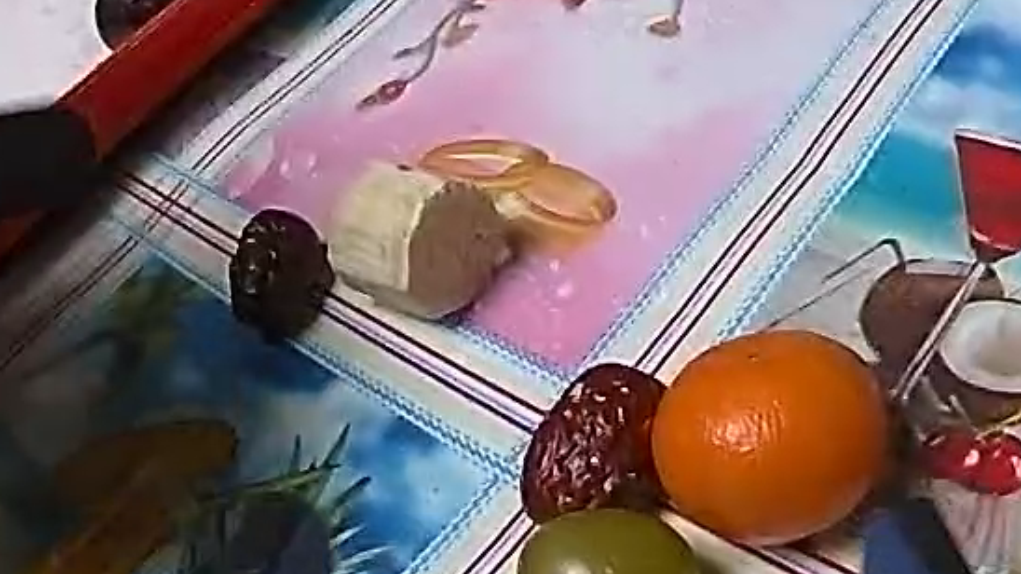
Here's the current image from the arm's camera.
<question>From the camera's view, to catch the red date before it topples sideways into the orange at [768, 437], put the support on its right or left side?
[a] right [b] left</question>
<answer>[a] right</answer>
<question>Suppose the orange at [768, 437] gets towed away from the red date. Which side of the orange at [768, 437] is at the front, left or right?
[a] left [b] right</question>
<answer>[b] right</answer>
